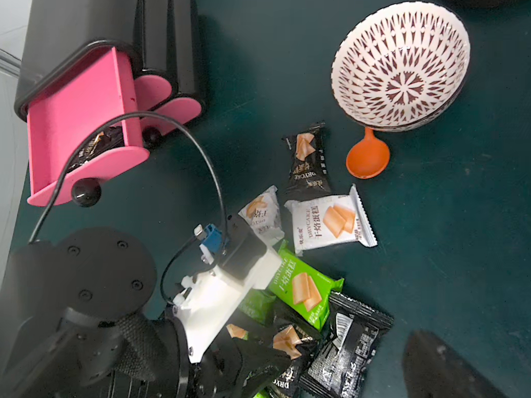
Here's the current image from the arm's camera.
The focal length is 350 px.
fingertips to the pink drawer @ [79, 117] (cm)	40.0
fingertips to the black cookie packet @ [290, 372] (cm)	27.1
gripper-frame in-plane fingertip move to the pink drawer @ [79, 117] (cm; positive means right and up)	(-19.4, -5.8)
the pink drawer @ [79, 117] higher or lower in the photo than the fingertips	higher
